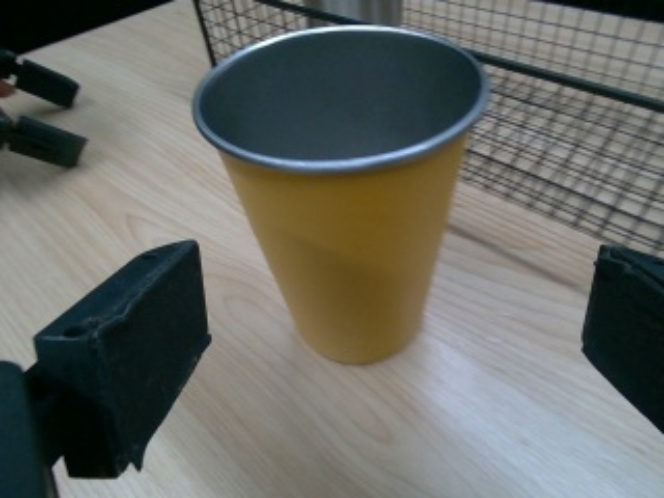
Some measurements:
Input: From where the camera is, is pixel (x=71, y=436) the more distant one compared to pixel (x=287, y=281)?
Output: nope
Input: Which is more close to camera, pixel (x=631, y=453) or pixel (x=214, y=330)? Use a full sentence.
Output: Measured from the camera, the closer of pixel (x=631, y=453) and pixel (x=214, y=330) is pixel (x=631, y=453).
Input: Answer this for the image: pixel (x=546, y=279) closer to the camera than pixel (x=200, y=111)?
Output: nope
